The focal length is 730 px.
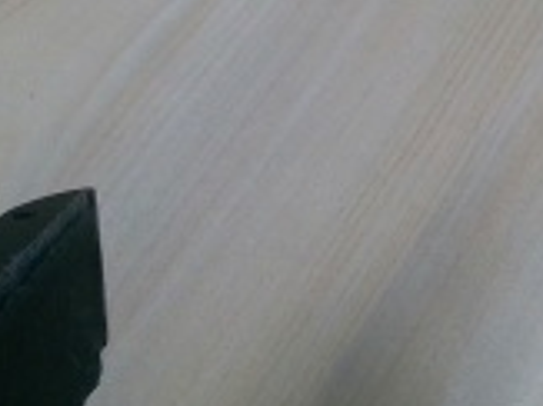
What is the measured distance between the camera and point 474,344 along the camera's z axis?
0.154m

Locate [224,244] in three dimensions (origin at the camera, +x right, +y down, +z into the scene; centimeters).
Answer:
(-1.0, 0.9, 16.2)

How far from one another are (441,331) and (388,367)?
14 mm

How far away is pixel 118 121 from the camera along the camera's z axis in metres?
0.173

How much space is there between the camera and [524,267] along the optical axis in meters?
0.161

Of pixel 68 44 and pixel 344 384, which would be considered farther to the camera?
pixel 68 44

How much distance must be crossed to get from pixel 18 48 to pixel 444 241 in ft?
0.370

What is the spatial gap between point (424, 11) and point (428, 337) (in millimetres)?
86

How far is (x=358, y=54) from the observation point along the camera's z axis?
18.1 cm

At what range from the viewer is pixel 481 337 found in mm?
155

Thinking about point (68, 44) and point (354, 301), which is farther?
point (68, 44)

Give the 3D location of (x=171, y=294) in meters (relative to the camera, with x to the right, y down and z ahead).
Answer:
(-0.021, 0.020, 0.158)

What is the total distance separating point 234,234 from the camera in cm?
16.3

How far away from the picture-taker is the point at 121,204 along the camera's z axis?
165mm

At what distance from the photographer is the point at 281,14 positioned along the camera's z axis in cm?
18.5

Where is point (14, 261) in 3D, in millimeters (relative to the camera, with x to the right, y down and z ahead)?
(-26, 6, 77)

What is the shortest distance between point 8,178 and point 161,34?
0.051 metres

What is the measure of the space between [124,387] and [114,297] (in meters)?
0.019

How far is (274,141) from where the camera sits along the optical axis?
0.172m
